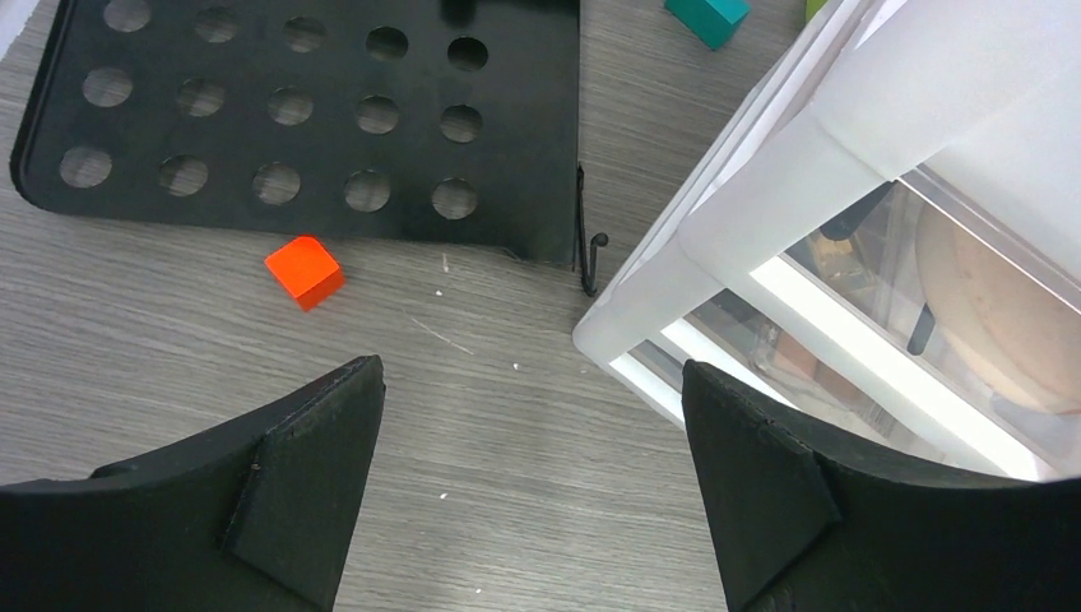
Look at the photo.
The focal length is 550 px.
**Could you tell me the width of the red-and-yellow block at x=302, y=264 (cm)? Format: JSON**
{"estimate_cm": 2.5}

